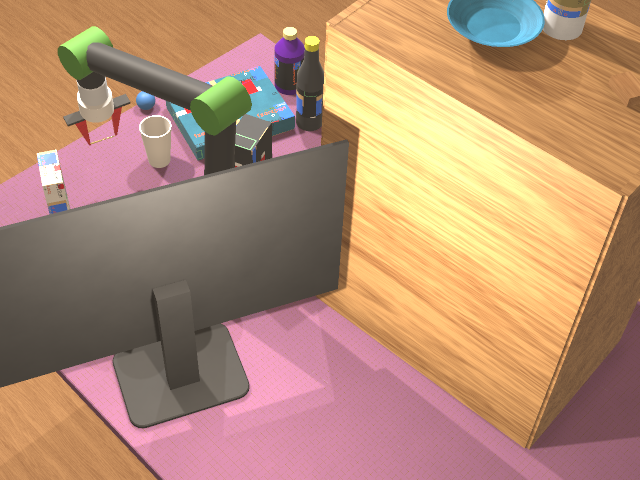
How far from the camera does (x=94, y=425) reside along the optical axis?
2.83 m

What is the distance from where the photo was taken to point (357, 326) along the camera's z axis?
194.7 cm

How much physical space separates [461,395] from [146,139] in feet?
2.73

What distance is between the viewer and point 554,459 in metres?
1.78

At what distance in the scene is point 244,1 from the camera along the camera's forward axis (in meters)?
4.05

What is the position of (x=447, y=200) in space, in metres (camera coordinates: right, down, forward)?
(0.190, -0.059, 1.534)

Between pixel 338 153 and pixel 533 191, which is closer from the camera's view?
pixel 533 191

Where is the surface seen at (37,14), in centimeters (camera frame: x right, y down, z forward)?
(-108.6, -86.7, 395.5)

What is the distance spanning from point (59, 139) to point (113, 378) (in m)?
1.85

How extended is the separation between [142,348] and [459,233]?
664mm

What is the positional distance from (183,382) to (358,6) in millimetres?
741

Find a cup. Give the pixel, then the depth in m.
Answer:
(156, 140), 2.119 m

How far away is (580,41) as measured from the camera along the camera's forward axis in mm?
1480

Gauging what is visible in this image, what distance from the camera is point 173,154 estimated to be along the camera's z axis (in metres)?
2.22

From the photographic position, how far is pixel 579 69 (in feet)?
4.73

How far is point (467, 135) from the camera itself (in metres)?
1.42

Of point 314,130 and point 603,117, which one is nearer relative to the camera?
point 603,117

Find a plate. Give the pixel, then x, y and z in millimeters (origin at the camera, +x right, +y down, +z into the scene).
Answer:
(497, 21), at (258, -318, 1496)

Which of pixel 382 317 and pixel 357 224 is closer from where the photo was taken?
pixel 357 224
